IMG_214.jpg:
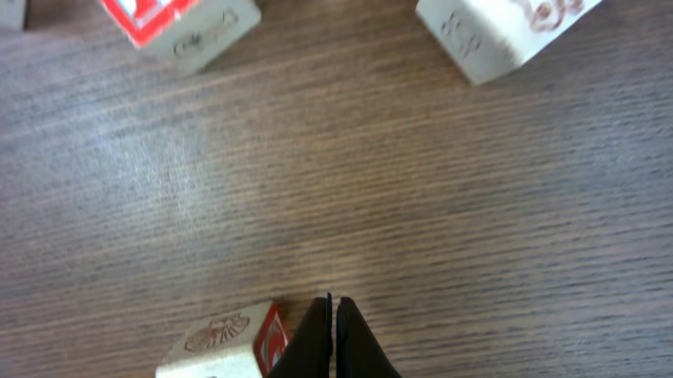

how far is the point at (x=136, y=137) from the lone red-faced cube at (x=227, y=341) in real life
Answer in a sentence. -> I'd say 7.4 cm.
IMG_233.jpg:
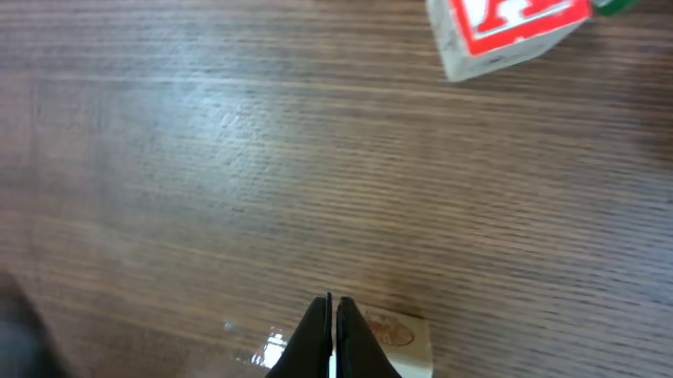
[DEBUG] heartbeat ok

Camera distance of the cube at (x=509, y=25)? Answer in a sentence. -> It's about 8.3 cm away.
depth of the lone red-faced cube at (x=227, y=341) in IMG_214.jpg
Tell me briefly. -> 9.9 cm, roughly.
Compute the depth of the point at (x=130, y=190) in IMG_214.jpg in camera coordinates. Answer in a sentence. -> I'd say 11.9 cm.
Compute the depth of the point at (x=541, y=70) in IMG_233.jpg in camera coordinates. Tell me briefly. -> Approximately 10.9 cm.
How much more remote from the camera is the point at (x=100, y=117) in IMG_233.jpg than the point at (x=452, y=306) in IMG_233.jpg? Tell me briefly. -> Approximately 2.2 cm.
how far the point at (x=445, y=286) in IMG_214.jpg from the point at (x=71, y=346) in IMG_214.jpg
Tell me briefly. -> Somewhere around 14.2 cm.
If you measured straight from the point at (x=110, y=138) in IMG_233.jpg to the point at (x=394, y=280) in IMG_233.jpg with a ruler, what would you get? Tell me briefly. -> Straight line: 13.1 cm.
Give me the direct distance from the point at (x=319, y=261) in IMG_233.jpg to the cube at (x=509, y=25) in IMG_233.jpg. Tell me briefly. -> Straight line: 9.6 cm.
